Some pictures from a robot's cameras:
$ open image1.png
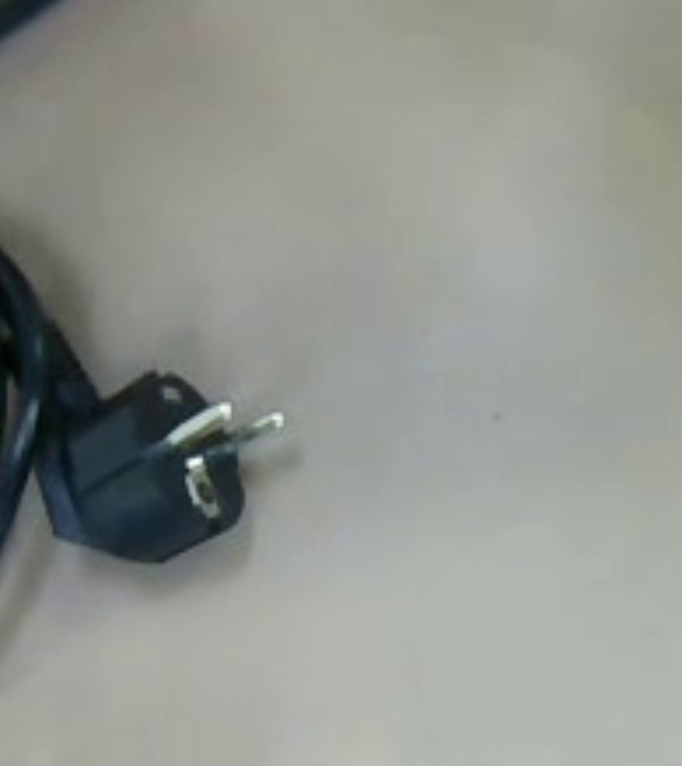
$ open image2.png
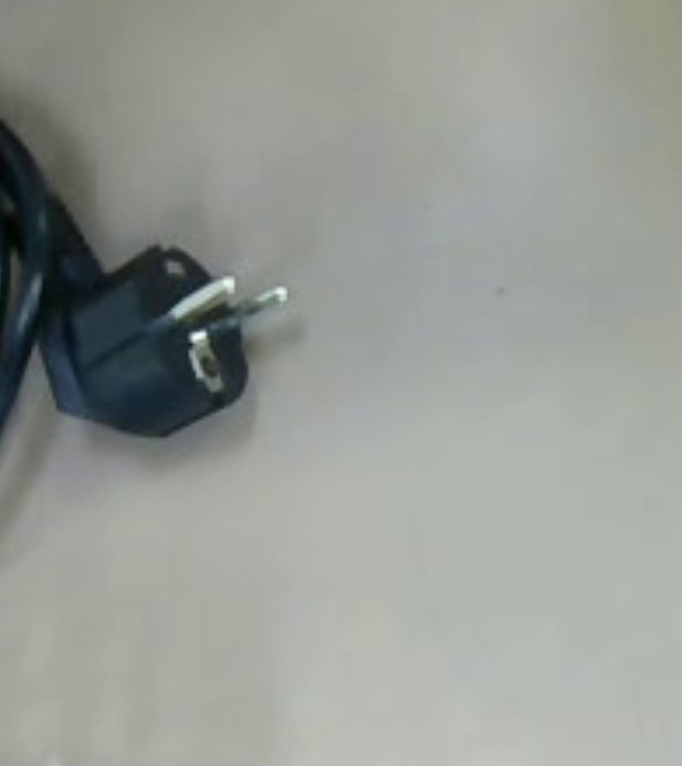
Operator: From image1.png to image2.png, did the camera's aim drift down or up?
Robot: Down
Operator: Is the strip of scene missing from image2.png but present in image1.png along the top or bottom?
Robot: Top
